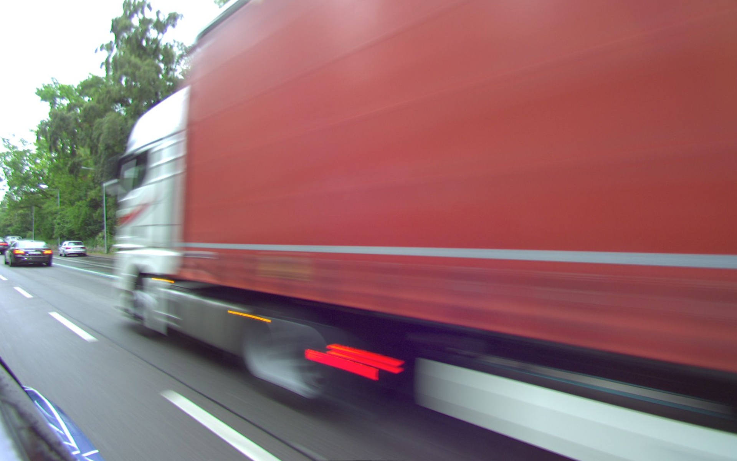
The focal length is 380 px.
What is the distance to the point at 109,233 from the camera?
41.4 metres

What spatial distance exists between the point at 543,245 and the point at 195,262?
401 cm

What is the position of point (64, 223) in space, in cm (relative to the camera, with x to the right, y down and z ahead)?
(-3704, -64, 4759)

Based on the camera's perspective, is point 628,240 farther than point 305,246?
No

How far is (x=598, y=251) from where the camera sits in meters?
1.73

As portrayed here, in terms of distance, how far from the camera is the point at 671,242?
155cm

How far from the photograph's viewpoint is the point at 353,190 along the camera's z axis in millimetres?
2890

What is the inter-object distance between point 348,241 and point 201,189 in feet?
8.82

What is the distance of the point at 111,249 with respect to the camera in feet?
125

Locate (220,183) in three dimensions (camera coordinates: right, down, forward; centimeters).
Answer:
(-157, -49, 423)

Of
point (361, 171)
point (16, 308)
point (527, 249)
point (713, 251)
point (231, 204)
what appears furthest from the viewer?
point (16, 308)

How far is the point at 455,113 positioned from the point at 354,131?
2.78 feet

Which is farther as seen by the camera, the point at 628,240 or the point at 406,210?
the point at 406,210

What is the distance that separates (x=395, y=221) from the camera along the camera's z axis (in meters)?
2.57

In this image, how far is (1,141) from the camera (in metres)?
57.2

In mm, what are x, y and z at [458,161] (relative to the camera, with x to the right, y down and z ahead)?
(578, -398, 2304)

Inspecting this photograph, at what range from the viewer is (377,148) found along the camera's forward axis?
271 cm

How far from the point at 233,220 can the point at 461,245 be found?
3528 mm

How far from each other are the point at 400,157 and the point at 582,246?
49.2 inches

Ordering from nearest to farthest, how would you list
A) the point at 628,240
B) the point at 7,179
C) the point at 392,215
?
the point at 628,240
the point at 392,215
the point at 7,179

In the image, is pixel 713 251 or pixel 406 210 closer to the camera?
pixel 713 251

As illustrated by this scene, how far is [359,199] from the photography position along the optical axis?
2870mm

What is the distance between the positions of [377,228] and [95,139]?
27.7m
